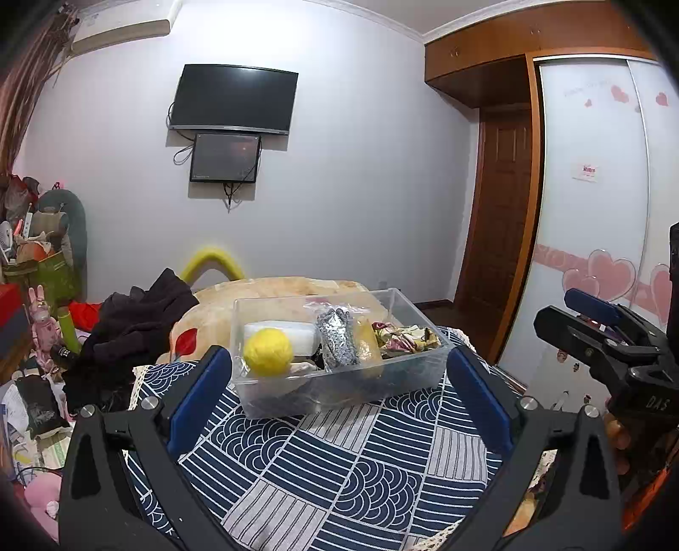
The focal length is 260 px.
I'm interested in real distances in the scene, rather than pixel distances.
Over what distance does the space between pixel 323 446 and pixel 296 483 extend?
0.052m

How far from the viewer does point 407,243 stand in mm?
1999

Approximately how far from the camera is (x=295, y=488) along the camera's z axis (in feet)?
0.576

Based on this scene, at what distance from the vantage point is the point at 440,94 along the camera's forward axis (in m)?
1.698

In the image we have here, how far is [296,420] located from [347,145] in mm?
1655

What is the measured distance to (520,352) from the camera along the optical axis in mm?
1151

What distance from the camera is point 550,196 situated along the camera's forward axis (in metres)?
0.964

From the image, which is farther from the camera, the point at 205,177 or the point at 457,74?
the point at 457,74

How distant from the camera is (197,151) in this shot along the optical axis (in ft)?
3.791

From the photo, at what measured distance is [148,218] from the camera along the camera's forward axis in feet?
3.919

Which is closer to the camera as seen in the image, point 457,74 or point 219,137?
point 219,137

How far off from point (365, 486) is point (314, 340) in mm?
157

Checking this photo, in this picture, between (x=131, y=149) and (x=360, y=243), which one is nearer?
(x=131, y=149)

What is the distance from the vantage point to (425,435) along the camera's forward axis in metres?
0.240

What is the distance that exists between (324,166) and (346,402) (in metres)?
1.531

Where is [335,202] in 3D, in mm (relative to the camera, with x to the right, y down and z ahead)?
(-30, -469, 1658)

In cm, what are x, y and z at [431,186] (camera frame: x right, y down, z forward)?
(73.9, -70.9, 193.0)

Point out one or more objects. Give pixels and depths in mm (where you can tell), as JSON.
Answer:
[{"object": "yellow sponge", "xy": [367, 341], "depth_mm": 275}, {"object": "yellow ball", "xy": [268, 352], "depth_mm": 216}, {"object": "wardrobe", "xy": [594, 191]}, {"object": "beige blanket", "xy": [297, 290]}, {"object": "floral scrunchie", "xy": [405, 339], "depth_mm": 280}, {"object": "door", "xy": [501, 204], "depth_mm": 1794}]
